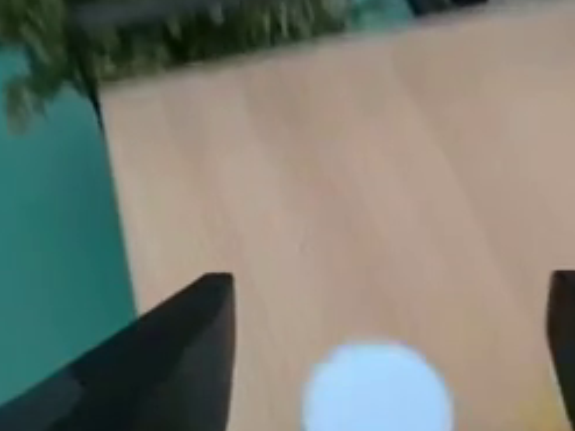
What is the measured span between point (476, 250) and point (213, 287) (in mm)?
138

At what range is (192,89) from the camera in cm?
26.2

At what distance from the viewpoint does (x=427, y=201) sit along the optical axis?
232 millimetres

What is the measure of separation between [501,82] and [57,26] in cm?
17.1

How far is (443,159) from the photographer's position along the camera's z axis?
0.793 feet

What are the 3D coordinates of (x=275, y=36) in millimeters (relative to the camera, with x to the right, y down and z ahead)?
(-4, -68, 282)

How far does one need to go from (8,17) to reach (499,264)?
0.215 meters

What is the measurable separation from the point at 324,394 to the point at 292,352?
70 mm

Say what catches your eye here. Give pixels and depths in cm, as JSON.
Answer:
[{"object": "shelf", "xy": [338, 252], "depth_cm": 22.2}]

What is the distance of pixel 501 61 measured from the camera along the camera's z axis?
26.6cm

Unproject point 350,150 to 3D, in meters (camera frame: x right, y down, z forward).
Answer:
(0.021, -0.021, 0.244)

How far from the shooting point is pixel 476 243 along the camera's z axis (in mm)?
223

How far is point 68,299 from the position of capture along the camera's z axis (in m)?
0.380

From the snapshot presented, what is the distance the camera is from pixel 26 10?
0.295 m

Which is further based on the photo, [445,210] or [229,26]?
[229,26]

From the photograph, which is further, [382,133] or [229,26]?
[229,26]

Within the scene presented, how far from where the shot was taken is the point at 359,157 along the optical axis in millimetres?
243

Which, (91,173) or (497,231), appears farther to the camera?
(91,173)
